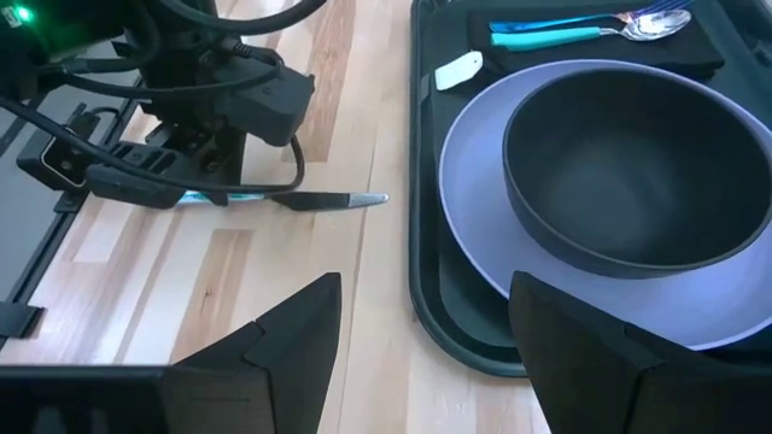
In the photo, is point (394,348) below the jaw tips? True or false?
True.

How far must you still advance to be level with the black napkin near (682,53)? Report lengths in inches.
About 13.0 in.

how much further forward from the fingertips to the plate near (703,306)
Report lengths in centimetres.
About 12.3 cm.

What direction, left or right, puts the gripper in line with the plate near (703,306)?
Right.

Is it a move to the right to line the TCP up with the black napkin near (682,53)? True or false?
True.

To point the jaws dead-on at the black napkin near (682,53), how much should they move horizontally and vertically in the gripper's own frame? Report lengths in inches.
Right 11.2 in, up 2.9 in.

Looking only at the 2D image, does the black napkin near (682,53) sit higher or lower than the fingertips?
Higher.

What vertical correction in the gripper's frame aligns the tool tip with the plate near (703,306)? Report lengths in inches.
Down 3.4 in.

